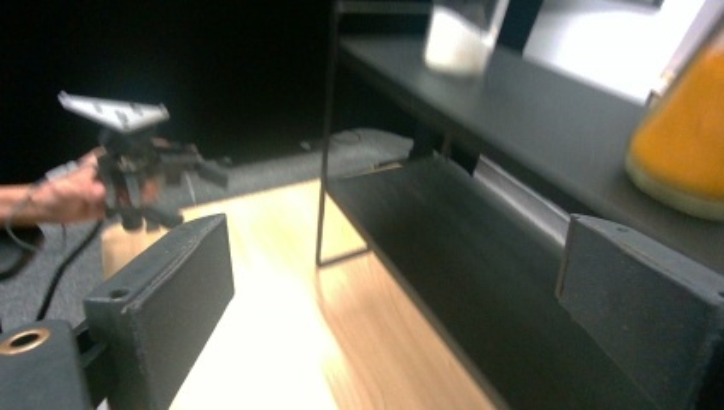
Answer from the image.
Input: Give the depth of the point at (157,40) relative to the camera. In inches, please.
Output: 46.6
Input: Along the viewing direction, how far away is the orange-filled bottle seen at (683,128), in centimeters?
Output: 16.1
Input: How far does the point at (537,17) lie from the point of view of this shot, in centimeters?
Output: 158.7
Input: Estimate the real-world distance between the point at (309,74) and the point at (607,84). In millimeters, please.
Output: 1149
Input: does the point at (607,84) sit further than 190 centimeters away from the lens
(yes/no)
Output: No.
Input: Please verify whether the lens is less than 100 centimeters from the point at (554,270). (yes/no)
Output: Yes.
